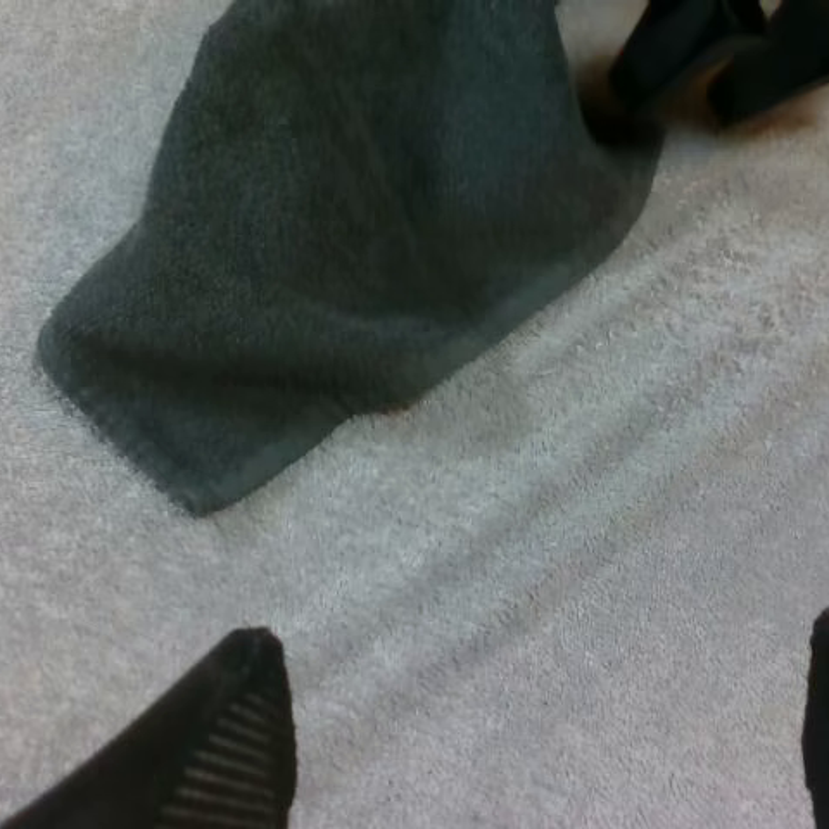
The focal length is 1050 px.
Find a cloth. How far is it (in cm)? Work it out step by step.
Location: (384, 182)
Opposite edges: (62, 389), (557, 35)
Span in the image = sqrt((557 - 62)**2 + (389 - 35)**2) = 609 px
Physical span ~ 22.3 cm
Depth = focal length * physical span / span in the image = 1050 * 22.3 / 609 = 38.4 cm
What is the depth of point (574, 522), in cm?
38.8
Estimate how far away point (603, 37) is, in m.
0.490
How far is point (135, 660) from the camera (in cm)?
33.5
